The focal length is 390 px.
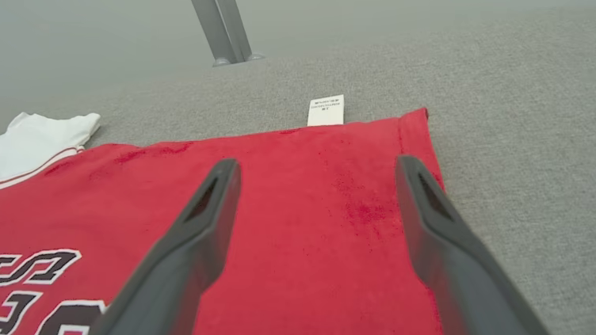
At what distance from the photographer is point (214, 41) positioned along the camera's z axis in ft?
2.368

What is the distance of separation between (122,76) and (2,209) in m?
0.542

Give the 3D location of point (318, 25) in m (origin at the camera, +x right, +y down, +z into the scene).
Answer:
(0.038, -0.256, 0.687)

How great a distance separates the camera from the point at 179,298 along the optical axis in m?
0.072

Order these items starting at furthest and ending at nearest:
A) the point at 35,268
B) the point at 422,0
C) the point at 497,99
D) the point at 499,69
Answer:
the point at 422,0
the point at 499,69
the point at 497,99
the point at 35,268

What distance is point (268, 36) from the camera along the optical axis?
70.4cm

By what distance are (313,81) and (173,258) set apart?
0.968 feet

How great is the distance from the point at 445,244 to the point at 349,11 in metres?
0.658

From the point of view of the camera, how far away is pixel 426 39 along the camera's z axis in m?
0.380

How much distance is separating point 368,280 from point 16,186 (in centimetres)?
29.3

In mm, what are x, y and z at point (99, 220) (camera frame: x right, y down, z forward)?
(-130, 35, 261)

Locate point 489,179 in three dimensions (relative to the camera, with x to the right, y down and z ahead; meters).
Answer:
(0.114, 0.007, 0.231)

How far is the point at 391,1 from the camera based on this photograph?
0.654m

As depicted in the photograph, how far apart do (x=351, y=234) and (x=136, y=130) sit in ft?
0.756

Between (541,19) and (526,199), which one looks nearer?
(526,199)

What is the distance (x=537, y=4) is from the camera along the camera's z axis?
64.3 centimetres

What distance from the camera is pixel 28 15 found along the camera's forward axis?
0.695 m

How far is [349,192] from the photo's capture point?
0.232 meters

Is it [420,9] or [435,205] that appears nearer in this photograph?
[435,205]

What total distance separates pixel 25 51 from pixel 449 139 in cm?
82.8

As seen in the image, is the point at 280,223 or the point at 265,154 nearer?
the point at 280,223

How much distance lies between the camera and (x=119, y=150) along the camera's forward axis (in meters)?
0.306

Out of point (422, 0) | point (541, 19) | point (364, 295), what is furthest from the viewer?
point (422, 0)
